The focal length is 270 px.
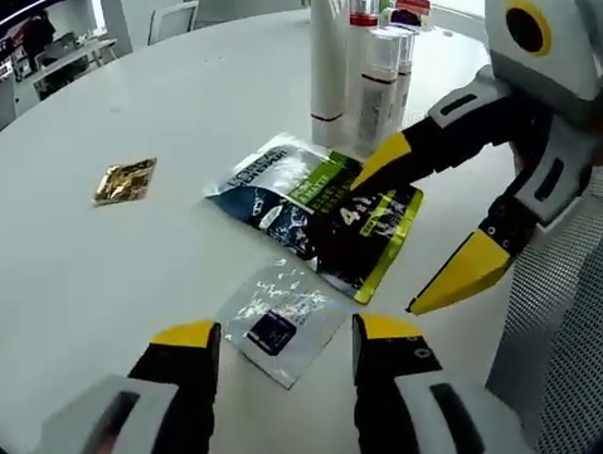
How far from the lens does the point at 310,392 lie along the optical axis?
129 millimetres

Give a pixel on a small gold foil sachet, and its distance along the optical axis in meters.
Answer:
(123, 183), 0.230 meters

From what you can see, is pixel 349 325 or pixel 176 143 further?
pixel 176 143

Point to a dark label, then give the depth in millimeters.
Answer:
[277, 320], 156 millimeters

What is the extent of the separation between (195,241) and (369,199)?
0.468 feet

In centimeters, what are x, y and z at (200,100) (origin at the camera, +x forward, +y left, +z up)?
(34.6, 14.9, 18.8)

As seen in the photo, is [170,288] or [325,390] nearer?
[325,390]

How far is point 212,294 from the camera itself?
0.166 meters

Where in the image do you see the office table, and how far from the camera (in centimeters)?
(91, 271), 16.6 centimeters

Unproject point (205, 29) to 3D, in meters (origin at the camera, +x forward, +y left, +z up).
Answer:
(0.828, 0.382, 0.812)

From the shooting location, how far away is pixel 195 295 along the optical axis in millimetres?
164

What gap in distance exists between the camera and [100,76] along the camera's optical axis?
0.535 metres

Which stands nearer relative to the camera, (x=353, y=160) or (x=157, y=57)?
(x=353, y=160)

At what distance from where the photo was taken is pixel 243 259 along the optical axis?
0.183 metres

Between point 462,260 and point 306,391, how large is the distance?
105 mm

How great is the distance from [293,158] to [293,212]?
0.068 m

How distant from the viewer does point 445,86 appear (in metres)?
0.411

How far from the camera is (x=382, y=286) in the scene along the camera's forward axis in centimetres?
17.1

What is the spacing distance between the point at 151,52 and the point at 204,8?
290.5 centimetres

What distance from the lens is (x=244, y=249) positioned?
18.8 centimetres
